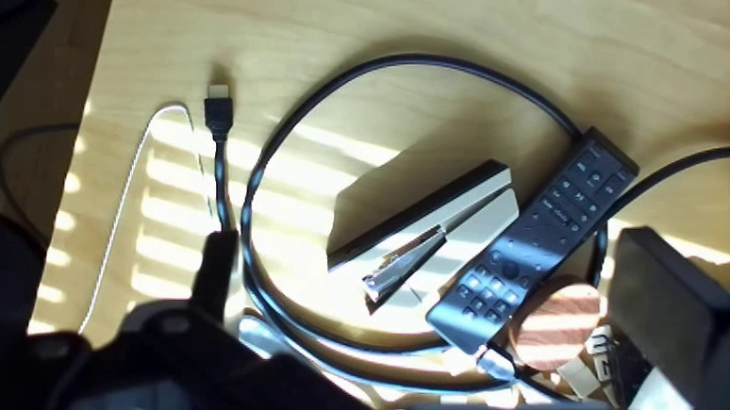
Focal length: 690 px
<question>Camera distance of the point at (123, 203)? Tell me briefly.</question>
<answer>The depth is 0.491 m.</answer>
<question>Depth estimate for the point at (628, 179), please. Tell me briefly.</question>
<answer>I'd say 0.492 m.</answer>
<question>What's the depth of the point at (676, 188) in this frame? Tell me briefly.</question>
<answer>Approximately 0.520 m.</answer>
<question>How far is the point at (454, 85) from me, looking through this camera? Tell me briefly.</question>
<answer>The point at (454, 85) sits about 0.496 m away.</answer>
